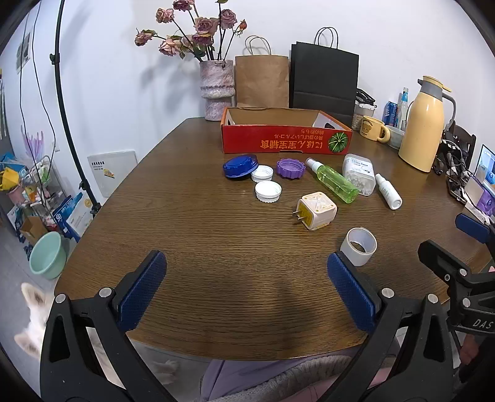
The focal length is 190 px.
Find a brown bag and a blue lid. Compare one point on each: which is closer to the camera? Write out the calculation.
Brown bag: pixel (262, 80), depth ~ 62.0 cm
Blue lid: pixel (240, 166), depth ~ 33.1 cm
Comparison: 33.1 < 62.0
Answer: blue lid
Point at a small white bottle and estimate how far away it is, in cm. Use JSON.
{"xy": [388, 191], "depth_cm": 28.5}
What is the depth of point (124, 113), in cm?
74.4
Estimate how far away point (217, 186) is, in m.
0.33
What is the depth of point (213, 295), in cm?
17.7
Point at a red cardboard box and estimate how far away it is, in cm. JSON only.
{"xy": [286, 139], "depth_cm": 42.0}
